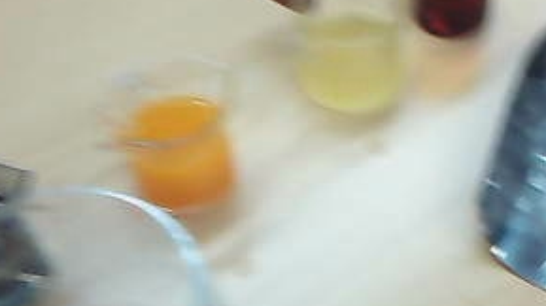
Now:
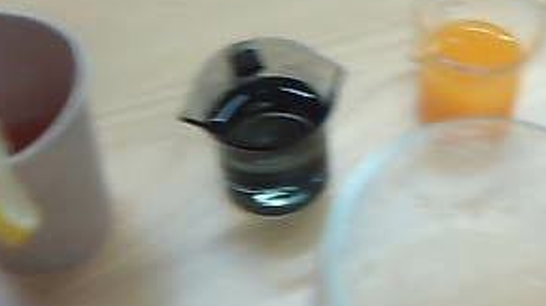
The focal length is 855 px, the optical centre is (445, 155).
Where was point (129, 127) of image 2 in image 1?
out of view
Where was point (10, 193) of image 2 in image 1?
out of view
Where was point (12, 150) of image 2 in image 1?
out of view
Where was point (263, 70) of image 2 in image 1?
out of view
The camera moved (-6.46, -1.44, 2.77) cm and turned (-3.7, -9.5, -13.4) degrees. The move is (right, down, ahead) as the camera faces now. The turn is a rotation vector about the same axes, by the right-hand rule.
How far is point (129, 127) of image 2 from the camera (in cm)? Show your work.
In image 1: out of view, so can't triangulate
Depth by eye ≈ 41.0 cm
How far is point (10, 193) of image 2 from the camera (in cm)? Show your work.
In image 1: out of view, so can't triangulate
Depth by eye ≈ 27.5 cm
